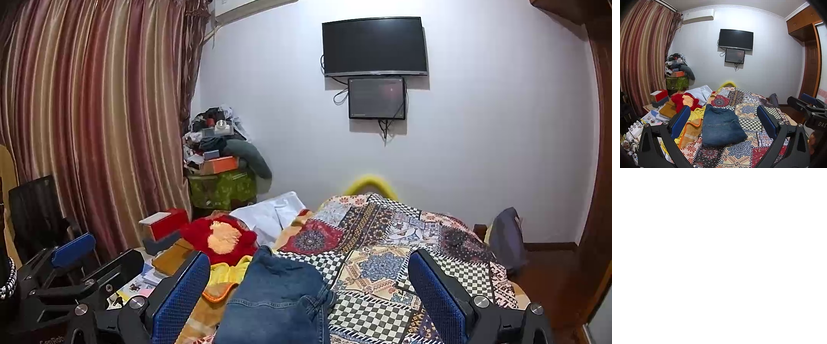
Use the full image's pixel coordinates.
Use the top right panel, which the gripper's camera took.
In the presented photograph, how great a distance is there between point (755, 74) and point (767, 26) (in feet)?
4.322

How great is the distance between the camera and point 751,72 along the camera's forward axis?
171.3 centimetres

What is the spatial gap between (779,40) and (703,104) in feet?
7.131

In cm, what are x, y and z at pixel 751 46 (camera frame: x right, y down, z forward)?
(59.6, -78.3, 151.7)

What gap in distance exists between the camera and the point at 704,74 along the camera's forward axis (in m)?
1.851

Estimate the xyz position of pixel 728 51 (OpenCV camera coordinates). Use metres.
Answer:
(0.092, -0.673, 1.591)

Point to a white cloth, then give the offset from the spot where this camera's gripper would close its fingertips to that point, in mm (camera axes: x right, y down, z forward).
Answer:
(701, 93), offset (-313, 109, 964)

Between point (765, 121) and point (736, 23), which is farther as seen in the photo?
point (736, 23)

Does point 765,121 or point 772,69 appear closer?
point 765,121

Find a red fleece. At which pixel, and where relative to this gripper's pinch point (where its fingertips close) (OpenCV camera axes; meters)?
(686,101), offset (-0.354, 0.140, 0.546)

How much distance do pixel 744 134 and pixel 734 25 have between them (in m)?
1.977

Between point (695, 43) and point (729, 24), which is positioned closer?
point (729, 24)

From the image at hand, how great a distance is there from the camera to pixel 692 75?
1777 millimetres

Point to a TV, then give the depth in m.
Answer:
(736,39), 1.516 m

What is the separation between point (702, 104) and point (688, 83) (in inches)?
46.59

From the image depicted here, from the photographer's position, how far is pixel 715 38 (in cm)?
162.0

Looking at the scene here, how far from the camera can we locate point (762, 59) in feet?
5.271

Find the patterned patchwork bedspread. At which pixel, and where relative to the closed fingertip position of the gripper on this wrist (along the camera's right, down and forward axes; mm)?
(750,113), offset (216, 211, 444)

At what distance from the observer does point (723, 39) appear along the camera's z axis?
1545mm

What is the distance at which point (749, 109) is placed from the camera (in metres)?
0.641

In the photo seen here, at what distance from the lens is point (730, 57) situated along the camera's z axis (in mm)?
1615
